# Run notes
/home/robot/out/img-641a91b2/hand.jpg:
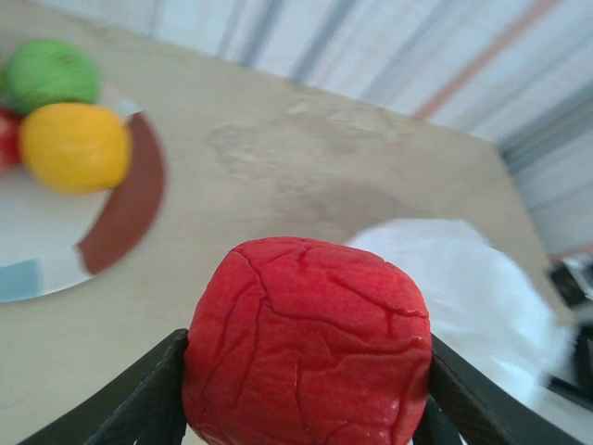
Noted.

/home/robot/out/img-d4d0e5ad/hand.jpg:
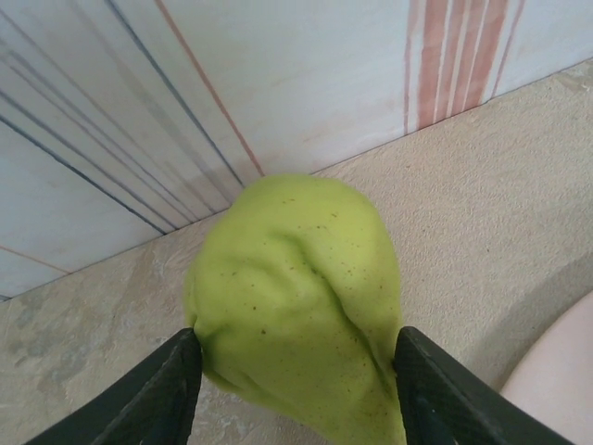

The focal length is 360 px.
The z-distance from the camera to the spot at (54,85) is 0.10 metres.
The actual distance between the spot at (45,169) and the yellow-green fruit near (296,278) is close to 0.10 metres.
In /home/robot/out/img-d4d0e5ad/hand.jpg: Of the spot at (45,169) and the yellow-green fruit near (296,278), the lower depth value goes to the yellow-green fruit near (296,278).
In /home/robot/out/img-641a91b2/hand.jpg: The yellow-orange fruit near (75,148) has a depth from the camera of 0.27 metres.
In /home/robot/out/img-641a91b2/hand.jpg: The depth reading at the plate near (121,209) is 0.34 metres.
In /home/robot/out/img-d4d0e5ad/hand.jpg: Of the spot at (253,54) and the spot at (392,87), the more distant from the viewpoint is the spot at (392,87).
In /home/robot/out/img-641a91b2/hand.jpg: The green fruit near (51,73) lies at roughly 0.29 metres from the camera.
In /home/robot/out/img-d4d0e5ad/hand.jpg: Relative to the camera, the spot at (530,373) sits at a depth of 0.11 metres.
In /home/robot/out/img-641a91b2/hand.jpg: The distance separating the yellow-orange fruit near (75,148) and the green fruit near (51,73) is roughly 0.08 metres.
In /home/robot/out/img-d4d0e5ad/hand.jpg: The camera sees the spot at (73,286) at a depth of 0.17 metres.
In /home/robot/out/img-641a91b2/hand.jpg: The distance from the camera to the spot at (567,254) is 0.72 metres.
